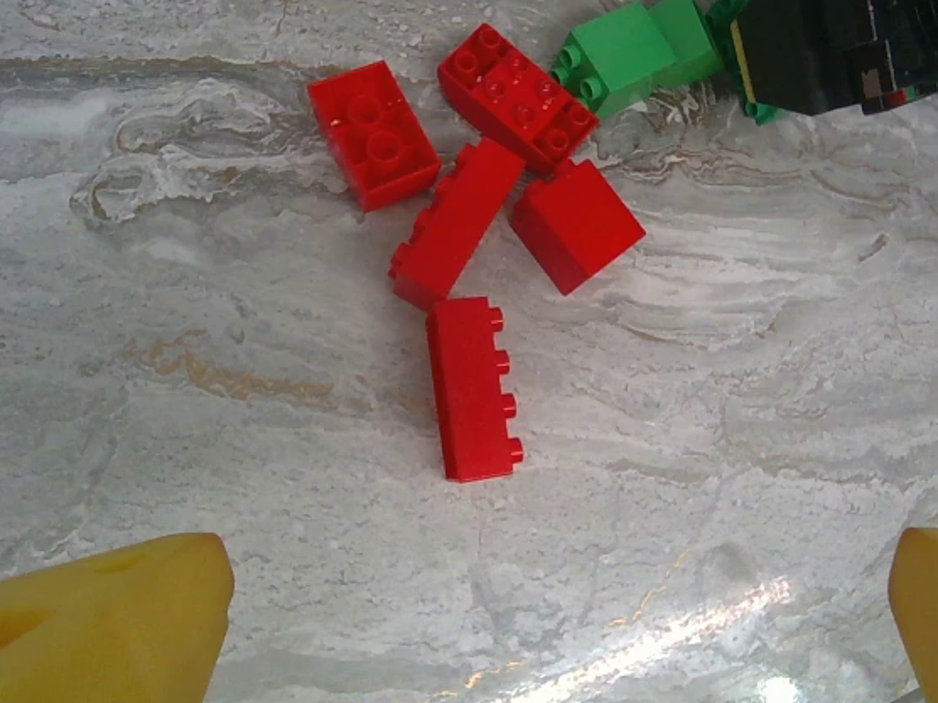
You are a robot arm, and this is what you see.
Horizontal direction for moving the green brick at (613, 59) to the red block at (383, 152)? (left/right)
Left.
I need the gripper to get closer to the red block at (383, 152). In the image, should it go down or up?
Up.
